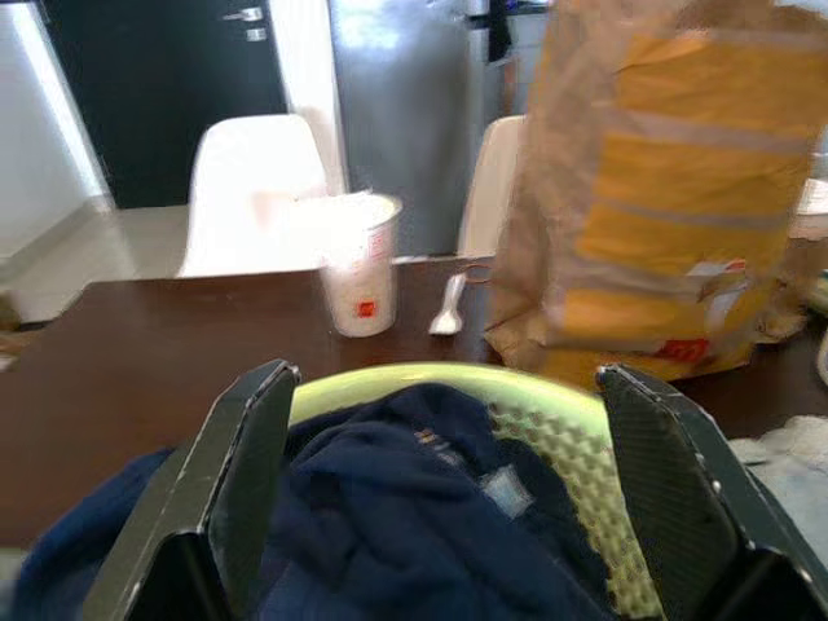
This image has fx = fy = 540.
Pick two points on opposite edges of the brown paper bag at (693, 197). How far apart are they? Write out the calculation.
Actual size ≈ 17.1 cm
Edges: (522, 160), (790, 218)
Size in the image = sqrt((790 - 522)^2 + (218 - 160)^2) = 274 px
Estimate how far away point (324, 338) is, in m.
0.56
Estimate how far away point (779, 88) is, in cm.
27.0
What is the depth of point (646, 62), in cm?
28.1
